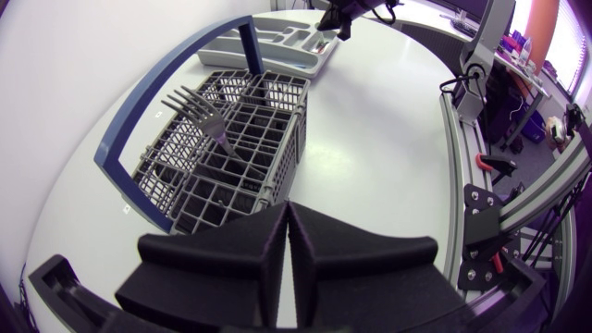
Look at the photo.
- What's the length of the vector from the basket at (230, 162) to the point at (270, 13)? In cm, please. No need to be exact.
- approximately 89cm
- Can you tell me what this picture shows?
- A robot gripper faces a grey dishwasher cutlery basket holding a fork on a white table, with a cutlery tray behind it and a cluttered workspace to the right.
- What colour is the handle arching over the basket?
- Dark blue
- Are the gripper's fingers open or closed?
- The gripper's fingers are closed, with their tips together.
- Relative to the point at (123, 156), how far back does the point at (328, 46) sit? In cm, please. No need to be exact.
- approximately 14cm
- Of the point at (431, 55) and the basket at (230, 162), which has the smaller depth?
- the basket at (230, 162)
